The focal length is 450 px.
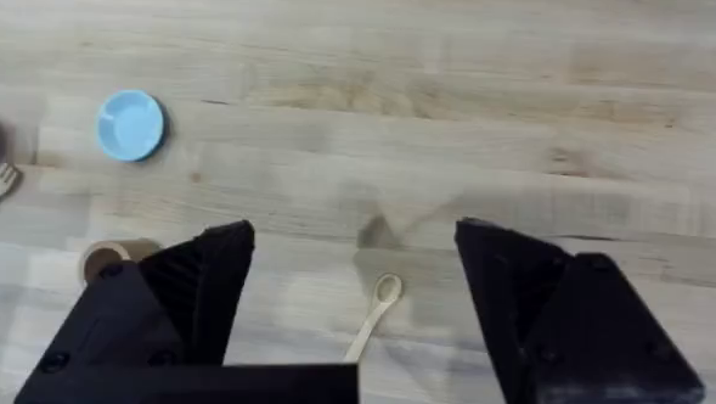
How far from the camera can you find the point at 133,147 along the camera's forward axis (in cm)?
48.7

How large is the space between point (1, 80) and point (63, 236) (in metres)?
0.204

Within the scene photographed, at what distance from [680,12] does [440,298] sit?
36.3 cm

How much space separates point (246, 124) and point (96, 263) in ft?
0.671

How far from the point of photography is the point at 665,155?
0.428m

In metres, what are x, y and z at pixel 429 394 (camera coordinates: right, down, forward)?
(0.071, 0.190, 0.441)

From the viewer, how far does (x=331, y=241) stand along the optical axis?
0.460m

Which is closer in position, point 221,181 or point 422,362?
point 422,362

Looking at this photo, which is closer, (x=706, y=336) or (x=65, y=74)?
(x=706, y=336)

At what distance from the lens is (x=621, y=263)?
0.428 meters

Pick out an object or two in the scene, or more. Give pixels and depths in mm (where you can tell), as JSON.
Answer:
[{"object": "round-bowled spoon", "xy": [372, 315], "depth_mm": 449}, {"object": "squat cup", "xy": [106, 261]}]

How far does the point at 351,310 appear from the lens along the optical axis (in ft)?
1.489

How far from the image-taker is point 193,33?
0.492 metres

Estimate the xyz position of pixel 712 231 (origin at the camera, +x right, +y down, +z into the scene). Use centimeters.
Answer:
(33.2, 2.8, 42.0)

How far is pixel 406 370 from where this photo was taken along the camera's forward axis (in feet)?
1.458

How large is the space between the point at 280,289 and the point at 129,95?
270 millimetres

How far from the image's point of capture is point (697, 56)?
1.413 feet
